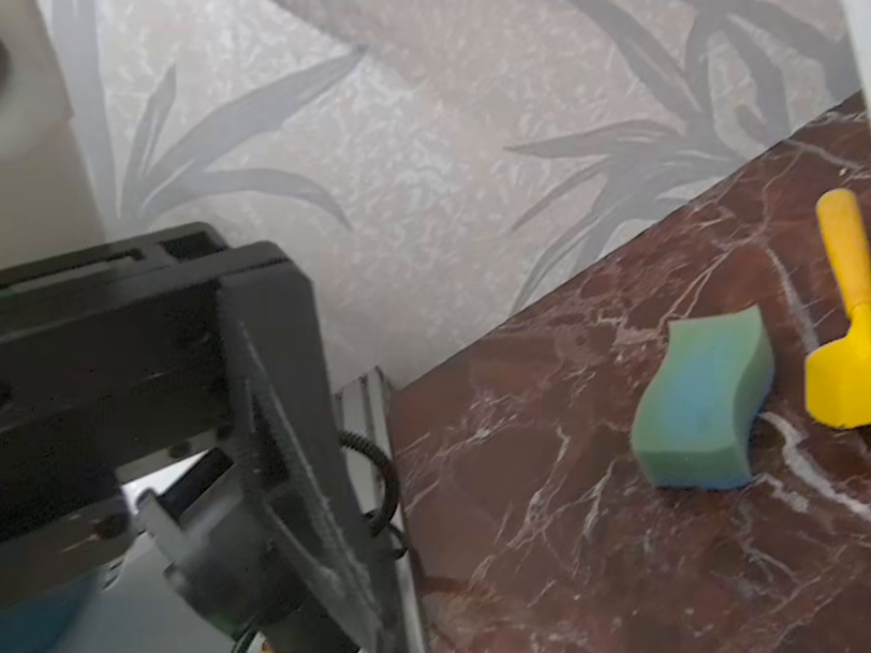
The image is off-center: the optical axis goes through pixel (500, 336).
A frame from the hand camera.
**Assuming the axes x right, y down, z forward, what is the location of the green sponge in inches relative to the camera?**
[4.5, 1.6, 15.6]

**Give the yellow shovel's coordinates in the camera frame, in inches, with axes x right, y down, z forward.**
[8.4, 0.4, 15.6]

